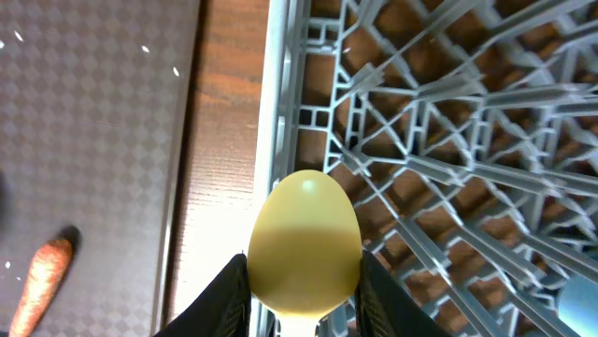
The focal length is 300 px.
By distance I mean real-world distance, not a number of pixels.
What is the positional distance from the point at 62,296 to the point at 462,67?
0.418 meters

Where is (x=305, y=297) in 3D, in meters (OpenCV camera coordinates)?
(0.003, 0.039, 0.092)

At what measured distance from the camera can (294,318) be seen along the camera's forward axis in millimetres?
95

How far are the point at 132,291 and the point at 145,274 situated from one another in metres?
0.023

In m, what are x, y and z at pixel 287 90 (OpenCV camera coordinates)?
(-0.005, -0.046, 0.182)

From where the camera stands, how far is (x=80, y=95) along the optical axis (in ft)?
0.879

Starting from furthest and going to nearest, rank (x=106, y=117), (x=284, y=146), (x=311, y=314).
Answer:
1. (x=106, y=117)
2. (x=284, y=146)
3. (x=311, y=314)

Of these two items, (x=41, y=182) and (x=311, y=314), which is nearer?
(x=311, y=314)

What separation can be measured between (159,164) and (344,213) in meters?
0.227

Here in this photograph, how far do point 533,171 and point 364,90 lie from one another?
0.482 feet

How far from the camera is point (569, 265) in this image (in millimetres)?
228

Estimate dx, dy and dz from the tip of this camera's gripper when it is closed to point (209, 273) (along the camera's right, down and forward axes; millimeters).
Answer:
(-82, 66, 192)

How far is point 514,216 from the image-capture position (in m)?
0.238

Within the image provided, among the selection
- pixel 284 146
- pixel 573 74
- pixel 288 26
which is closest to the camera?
pixel 288 26

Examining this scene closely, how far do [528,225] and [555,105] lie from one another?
0.095m

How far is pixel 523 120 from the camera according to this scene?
0.773 feet

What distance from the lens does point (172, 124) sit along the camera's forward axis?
267mm

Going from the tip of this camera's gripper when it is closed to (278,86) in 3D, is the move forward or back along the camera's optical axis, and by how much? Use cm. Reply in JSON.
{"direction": "forward", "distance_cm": 6.5}

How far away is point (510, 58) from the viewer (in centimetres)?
23.4

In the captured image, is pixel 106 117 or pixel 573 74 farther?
pixel 106 117

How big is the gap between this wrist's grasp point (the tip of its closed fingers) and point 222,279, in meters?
0.027

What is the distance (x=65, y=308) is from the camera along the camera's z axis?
0.978 feet

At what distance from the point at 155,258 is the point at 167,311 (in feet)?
0.184

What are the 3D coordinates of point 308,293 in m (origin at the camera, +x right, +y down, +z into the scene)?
(0.004, 0.038, 0.091)

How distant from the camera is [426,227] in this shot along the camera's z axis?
0.861 feet

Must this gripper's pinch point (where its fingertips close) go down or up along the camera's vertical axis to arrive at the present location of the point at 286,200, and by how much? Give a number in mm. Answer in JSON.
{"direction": "up", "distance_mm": 25}

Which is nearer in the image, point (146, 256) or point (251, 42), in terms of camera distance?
point (251, 42)
